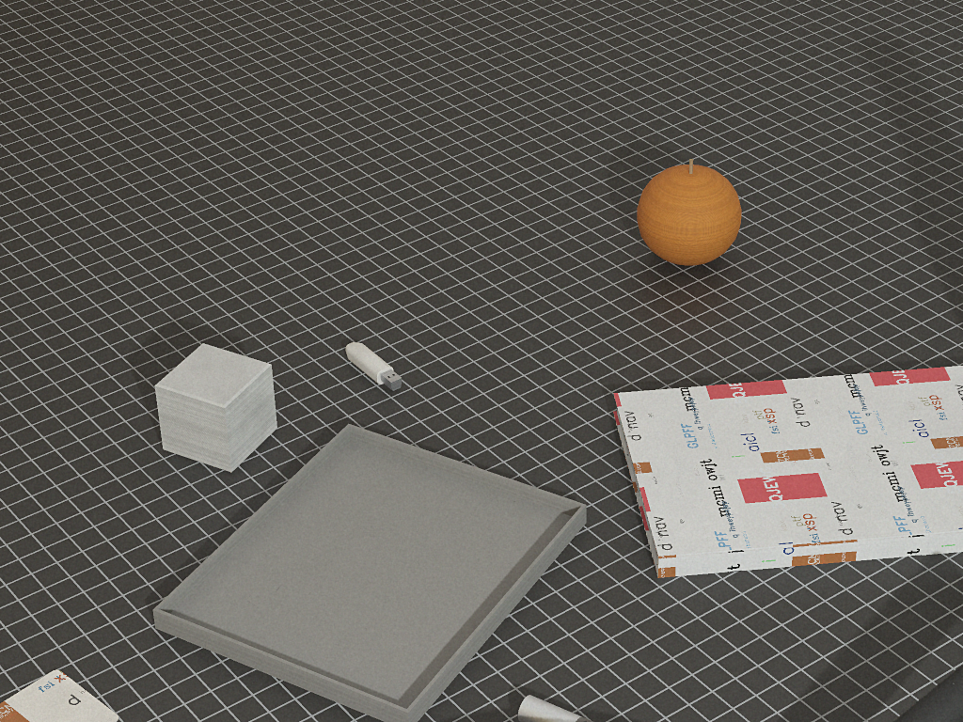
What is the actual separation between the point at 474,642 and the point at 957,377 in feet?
1.214

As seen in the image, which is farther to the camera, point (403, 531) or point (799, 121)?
point (799, 121)

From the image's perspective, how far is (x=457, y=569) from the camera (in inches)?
46.59

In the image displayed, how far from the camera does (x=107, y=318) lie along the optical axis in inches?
55.21

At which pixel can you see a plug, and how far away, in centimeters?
[372,366], 133.4 centimeters

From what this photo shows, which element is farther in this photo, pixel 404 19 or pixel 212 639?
pixel 404 19

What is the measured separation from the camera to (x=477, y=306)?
4.610ft

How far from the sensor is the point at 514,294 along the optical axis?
1.416 metres

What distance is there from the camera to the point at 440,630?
1.142 metres

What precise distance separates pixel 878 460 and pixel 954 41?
58.3 centimetres

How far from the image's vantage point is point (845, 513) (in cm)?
119.8

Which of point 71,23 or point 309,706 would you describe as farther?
point 71,23

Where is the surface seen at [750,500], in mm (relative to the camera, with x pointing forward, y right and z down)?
(1210, 152, 79)

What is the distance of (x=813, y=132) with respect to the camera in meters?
1.591

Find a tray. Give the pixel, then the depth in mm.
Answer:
[373, 573], 1181 mm

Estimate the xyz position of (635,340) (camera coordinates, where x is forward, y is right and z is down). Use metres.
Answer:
(1.369, 0.098, -0.013)

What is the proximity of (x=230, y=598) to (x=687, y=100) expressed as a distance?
643mm

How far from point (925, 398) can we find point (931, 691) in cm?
30.8

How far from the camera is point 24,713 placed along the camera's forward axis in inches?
43.30
